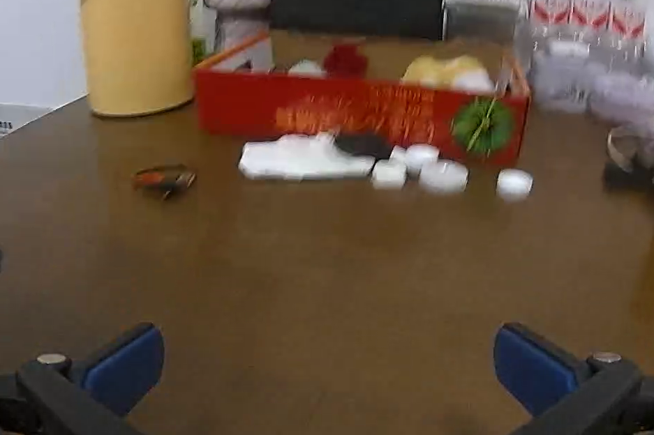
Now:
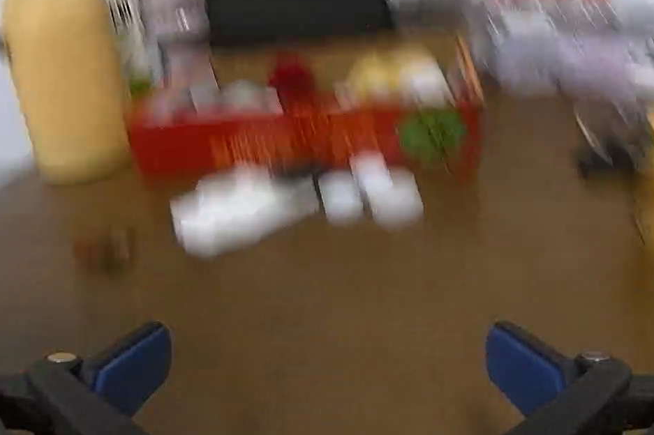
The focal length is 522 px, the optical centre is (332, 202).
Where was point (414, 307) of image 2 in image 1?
[462, 266]
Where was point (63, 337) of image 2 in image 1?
[121, 253]
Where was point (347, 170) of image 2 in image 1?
[399, 147]
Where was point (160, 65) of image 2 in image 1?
[215, 31]
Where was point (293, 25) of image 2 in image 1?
[351, 15]
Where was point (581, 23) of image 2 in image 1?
[617, 58]
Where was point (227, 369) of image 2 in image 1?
[291, 296]
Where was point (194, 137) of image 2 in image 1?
[260, 96]
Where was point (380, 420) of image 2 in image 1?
[434, 351]
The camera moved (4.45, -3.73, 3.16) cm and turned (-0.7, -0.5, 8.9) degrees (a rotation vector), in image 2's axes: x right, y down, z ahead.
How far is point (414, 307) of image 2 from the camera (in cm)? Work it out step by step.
Match in image 1: (462, 266)
Lens distortion: small
With the camera's turn undone = (462, 266) rotated by (0.7, 0.5, -8.9) degrees = (475, 238)
Parallax in y = 238 - 307 = -69 px
Pixels from centre = 238 - 202 = 36 px
Depth = (focal length × move down - pixels from centre × move ahead) / parallax = (522 × (-3.73) - 36 × 3.16) / (-69) = (-1947.06 - 113.76) / (-69) = -2060.82 / (-69) = 29.9 cm
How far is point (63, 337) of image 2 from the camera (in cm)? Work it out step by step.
Match in image 1: (121, 253)
Lens distortion: too large to triangulate
Depth ≈ 30.7 cm
